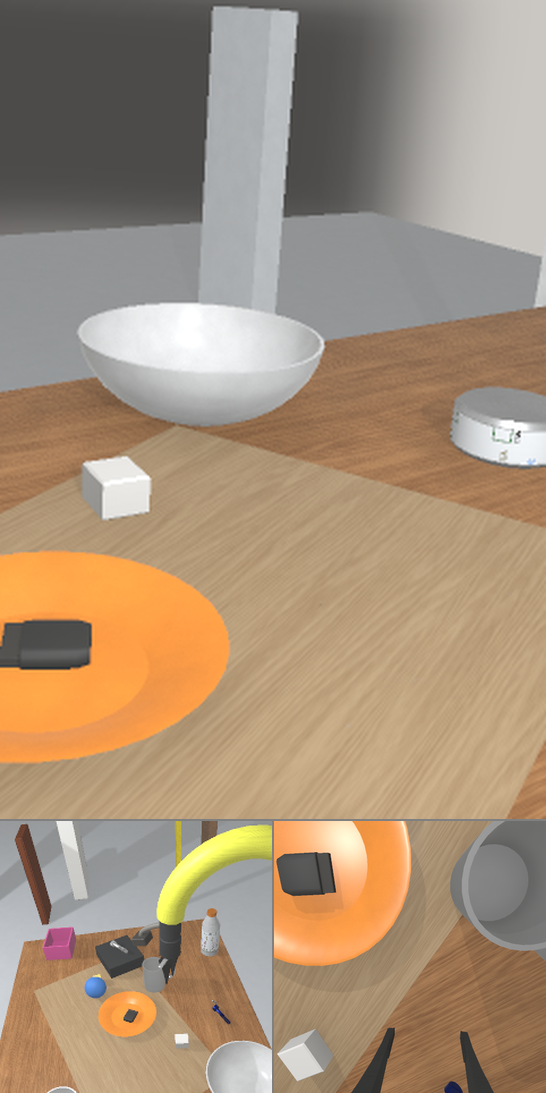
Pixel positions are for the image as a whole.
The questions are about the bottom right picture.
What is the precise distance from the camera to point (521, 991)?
0.215 metres

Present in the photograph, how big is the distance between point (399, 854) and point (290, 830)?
0.089 meters

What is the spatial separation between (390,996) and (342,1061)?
0.306ft

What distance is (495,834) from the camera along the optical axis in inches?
5.54

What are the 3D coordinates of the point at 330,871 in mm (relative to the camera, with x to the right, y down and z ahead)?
(-62, -67, 191)

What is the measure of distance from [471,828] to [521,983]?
0.456ft

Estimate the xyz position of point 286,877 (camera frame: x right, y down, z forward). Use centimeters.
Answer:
(-9.6, -6.2, 19.3)

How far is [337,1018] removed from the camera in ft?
0.794

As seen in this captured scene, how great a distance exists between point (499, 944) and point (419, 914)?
0.100 metres

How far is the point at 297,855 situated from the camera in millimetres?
188

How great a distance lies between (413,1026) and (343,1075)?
97 millimetres

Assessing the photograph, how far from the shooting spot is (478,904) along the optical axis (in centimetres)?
19.3

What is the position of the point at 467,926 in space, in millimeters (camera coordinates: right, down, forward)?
(50, -26, 204)

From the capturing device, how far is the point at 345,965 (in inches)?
8.87

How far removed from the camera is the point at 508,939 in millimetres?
124

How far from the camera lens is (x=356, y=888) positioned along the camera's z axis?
0.656 ft

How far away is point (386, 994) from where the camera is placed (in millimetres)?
229

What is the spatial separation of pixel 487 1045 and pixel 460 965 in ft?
0.295
